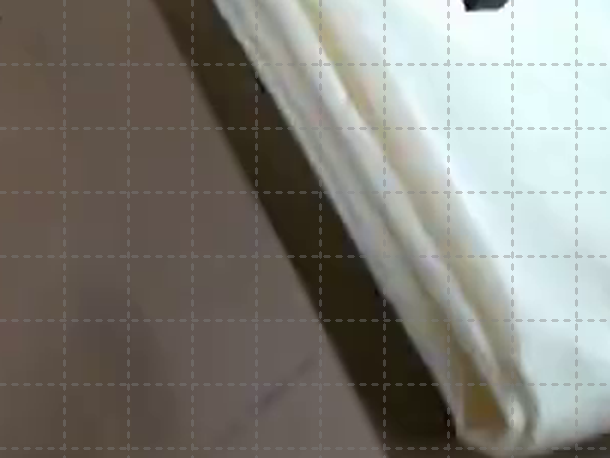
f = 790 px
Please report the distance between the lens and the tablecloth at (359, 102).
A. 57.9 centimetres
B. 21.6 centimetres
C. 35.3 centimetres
B

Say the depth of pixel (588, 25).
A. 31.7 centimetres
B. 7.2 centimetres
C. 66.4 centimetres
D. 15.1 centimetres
A

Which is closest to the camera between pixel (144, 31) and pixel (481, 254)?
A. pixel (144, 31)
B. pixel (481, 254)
B

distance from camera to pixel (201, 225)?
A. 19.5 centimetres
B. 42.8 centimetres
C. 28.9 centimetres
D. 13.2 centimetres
A

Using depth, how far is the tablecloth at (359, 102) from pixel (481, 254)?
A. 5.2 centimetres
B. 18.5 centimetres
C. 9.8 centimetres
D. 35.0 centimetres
A

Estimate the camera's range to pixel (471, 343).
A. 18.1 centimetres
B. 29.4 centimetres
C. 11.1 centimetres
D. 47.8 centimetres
A

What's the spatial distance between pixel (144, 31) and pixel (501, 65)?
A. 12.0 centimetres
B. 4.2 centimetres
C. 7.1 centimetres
A

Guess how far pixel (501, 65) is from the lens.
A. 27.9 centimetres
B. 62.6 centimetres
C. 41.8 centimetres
A

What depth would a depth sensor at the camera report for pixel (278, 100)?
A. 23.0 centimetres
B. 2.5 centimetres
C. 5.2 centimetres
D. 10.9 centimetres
A

